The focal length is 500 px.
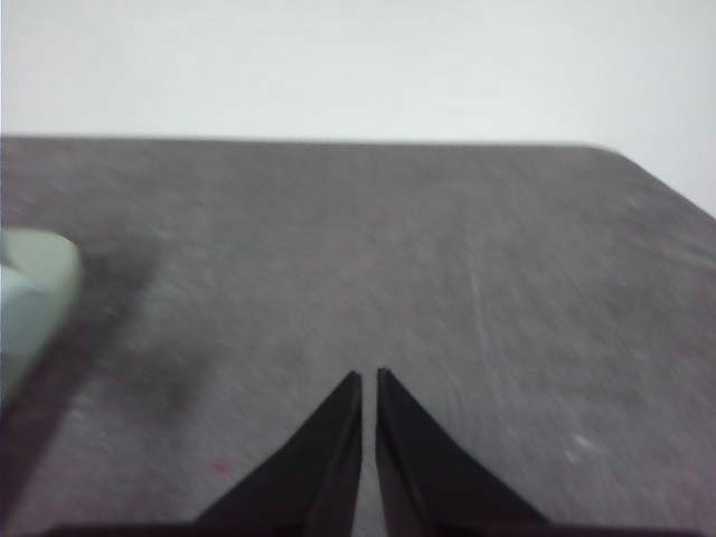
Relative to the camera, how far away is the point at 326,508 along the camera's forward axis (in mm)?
75

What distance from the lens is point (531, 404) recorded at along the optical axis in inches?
11.92

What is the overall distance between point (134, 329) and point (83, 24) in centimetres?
47.3

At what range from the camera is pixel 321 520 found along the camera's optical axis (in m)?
0.073

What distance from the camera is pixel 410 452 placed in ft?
0.275

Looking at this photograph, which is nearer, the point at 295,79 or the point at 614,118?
the point at 295,79

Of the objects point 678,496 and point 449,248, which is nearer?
point 678,496

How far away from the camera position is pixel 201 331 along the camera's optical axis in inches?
13.51

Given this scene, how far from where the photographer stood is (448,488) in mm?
73

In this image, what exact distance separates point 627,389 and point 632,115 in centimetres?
53.7

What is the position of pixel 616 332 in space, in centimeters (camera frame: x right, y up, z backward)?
(18.1, -4.8, -36.7)

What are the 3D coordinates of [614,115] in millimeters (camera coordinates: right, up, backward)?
(349, 214, -715)

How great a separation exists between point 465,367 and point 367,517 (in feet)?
0.401

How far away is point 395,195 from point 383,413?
46.9 centimetres

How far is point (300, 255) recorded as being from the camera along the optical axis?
1.428 feet

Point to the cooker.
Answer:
(27, 279)

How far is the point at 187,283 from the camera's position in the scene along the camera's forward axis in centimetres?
39.0

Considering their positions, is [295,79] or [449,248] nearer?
[449,248]
